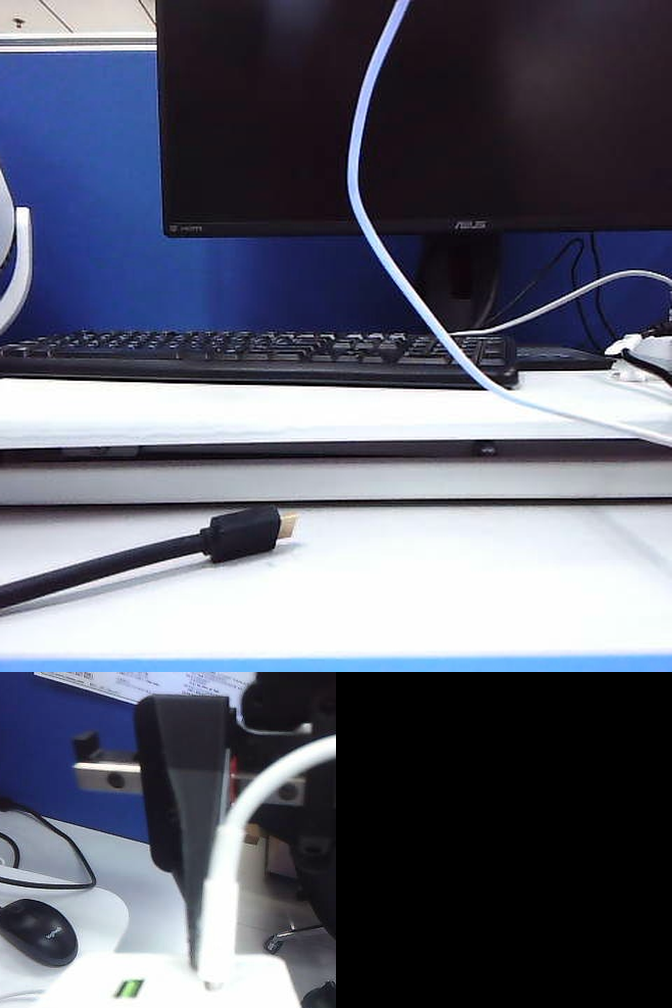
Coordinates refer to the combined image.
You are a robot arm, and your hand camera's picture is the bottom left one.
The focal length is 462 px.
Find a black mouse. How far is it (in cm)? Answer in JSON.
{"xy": [36, 930], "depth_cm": 53.3}
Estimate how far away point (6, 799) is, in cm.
76.6
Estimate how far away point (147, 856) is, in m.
0.799
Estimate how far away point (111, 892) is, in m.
0.648
